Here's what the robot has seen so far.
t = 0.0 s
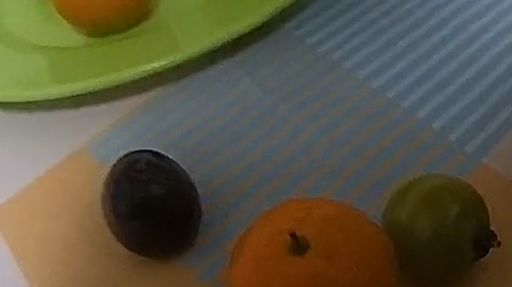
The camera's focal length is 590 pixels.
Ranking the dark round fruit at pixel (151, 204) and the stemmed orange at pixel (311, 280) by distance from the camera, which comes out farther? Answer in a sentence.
Comparing the stemmed orange at pixel (311, 280) and the dark round fruit at pixel (151, 204), the more distant object is the dark round fruit.
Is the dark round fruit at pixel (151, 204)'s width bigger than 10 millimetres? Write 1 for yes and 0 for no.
1
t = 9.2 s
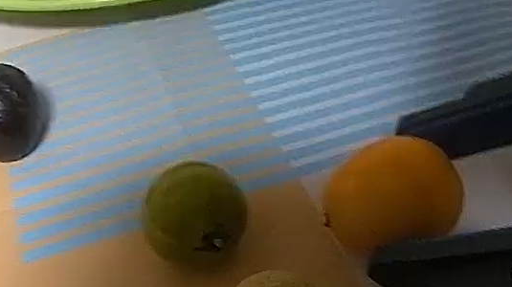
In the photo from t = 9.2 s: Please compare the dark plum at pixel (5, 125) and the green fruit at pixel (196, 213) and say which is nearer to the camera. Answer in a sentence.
When the dark plum at pixel (5, 125) and the green fruit at pixel (196, 213) are compared by distance to the camera, the closer is the green fruit.
